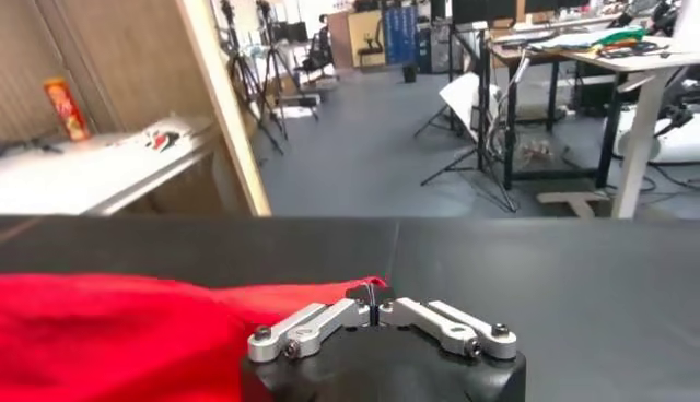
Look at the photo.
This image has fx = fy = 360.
1. I want to know how far the spot at (x=641, y=148) is from the spot at (x=658, y=49).
Options: 66.3cm | 31.6cm
31.6cm
2. I want to know how far the spot at (x=409, y=237) is from the spot at (x=79, y=212).
Options: 35.4cm | 66.6cm | 125.3cm
66.6cm
3. I want to know how far the spot at (x=398, y=264) is from the spot at (x=260, y=243).
Options: 18.9cm | 10.5cm | 34.1cm | 61.4cm
18.9cm
4. When you look at this photo, can you tell me which of the two, the spot at (x=398, y=264) or the spot at (x=658, y=49), is positioned farther away from the camera that took it?
Options: the spot at (x=398, y=264) | the spot at (x=658, y=49)
the spot at (x=658, y=49)
5. How far away does the spot at (x=79, y=212) sit from the point where this was shot?
Options: 118.7cm | 41.7cm | 70.3cm | 24.7cm
70.3cm
6. In this image, which is closer: the spot at (x=260, y=243) or the spot at (x=641, y=148)?
Options: the spot at (x=641, y=148) | the spot at (x=260, y=243)
the spot at (x=260, y=243)
